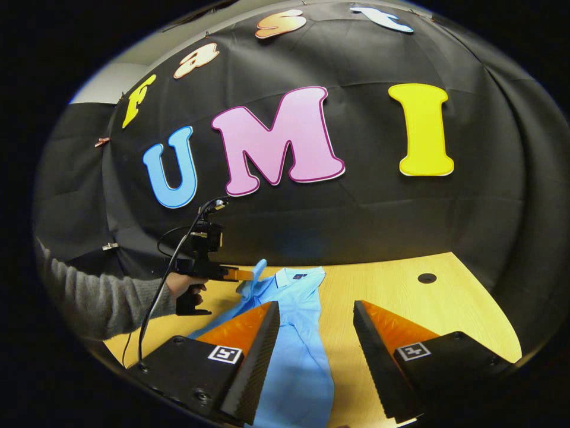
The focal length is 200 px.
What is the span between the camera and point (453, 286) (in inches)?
10.76

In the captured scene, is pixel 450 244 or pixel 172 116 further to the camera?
pixel 172 116

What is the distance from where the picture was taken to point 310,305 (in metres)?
0.399

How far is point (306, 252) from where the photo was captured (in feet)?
1.976

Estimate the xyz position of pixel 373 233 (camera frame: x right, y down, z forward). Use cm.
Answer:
(25.2, 6.2, 49.9)

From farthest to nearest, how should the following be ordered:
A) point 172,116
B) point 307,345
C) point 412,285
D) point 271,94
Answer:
point 172,116 → point 271,94 → point 412,285 → point 307,345

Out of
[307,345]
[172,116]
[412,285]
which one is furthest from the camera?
[172,116]

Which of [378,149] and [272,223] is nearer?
[378,149]

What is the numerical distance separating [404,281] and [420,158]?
1.180ft

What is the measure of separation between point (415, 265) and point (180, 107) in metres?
0.985

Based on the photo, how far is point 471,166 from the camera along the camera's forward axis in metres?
0.314

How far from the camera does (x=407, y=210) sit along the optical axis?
1.443ft

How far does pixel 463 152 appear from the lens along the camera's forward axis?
1.023 ft

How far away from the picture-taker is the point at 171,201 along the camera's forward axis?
66.5cm

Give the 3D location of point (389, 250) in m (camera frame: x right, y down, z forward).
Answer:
(0.312, 0.125, 0.500)

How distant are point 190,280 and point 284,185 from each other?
0.362 metres

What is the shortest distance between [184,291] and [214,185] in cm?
39.7

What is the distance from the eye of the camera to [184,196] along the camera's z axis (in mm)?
636

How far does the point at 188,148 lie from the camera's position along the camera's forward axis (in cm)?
56.5

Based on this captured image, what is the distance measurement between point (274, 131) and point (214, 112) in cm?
23.2

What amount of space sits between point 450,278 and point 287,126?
2.009ft

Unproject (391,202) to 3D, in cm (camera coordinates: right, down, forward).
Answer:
(28.2, -3.7, 44.9)

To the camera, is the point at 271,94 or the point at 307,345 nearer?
the point at 307,345
